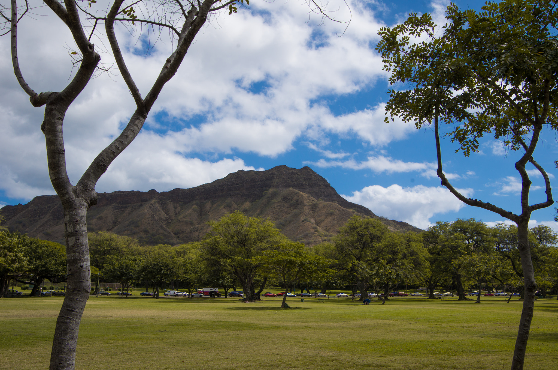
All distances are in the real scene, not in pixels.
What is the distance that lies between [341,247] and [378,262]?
652 cm

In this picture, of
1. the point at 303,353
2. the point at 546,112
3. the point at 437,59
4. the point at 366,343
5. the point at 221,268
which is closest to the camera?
the point at 546,112

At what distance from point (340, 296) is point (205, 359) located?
6362cm

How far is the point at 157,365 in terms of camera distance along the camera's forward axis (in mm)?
7473

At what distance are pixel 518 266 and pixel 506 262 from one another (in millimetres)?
6639

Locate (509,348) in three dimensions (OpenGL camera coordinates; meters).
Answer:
(6.74, -4.78, -9.57)

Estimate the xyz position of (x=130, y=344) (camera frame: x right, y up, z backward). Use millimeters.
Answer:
(-4647, -4980, -10234)

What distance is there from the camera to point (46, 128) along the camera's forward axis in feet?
11.9

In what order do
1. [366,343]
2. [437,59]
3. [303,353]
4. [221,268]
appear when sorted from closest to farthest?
[437,59]
[303,353]
[366,343]
[221,268]

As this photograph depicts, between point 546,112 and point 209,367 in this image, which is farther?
point 209,367

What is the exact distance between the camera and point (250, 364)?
300 inches

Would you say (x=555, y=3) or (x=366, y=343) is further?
(x=366, y=343)

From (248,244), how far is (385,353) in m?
36.3

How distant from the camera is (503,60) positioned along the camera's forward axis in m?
5.45

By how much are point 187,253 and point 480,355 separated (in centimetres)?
7382

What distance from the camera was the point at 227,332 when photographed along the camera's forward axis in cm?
1319

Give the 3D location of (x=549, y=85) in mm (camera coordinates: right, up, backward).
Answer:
(5141, 1884, -6199)

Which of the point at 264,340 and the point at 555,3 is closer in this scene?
the point at 555,3

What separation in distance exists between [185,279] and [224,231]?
62.9 feet

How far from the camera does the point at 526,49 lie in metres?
5.54

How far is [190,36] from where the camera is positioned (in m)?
4.24

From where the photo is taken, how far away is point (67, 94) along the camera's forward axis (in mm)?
3709

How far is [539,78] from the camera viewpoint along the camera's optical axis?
5.92 m
